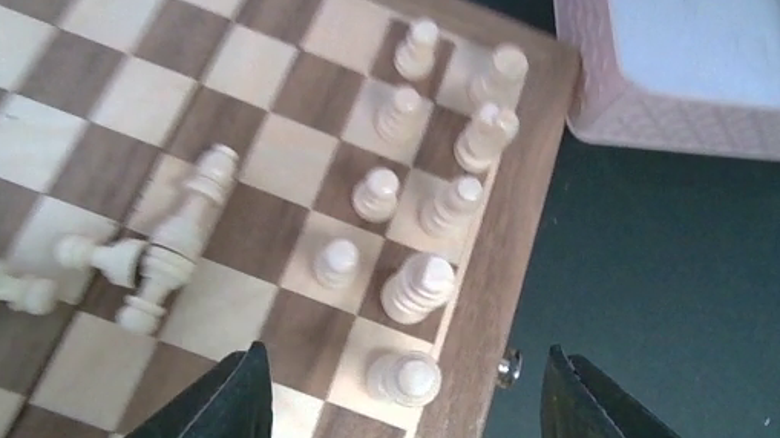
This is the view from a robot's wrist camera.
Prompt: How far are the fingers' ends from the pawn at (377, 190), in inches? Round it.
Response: Roughly 4in

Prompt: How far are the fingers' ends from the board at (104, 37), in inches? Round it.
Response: Roughly 8in

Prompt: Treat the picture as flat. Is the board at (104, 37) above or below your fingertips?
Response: Above

